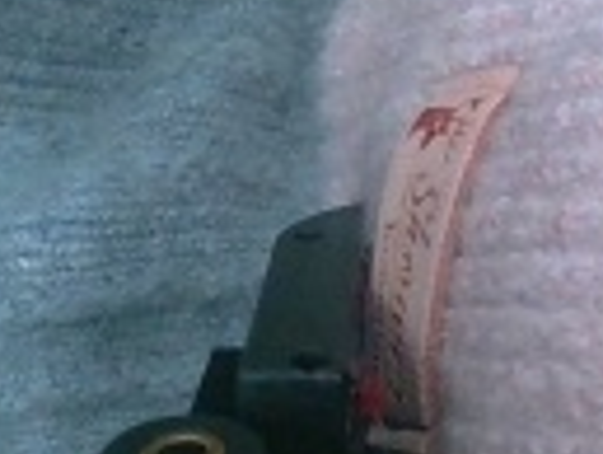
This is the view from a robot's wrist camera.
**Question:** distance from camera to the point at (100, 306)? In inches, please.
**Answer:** 4.4 in.

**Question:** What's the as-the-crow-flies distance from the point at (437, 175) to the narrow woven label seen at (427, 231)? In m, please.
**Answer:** 0.006 m.

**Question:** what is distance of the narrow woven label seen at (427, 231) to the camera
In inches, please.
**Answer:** 3.3 in.

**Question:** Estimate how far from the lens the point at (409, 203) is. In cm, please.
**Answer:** 8.8 cm.

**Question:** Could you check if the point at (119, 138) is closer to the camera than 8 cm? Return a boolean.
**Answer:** False

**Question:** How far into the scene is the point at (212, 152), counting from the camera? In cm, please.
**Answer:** 11.6 cm.

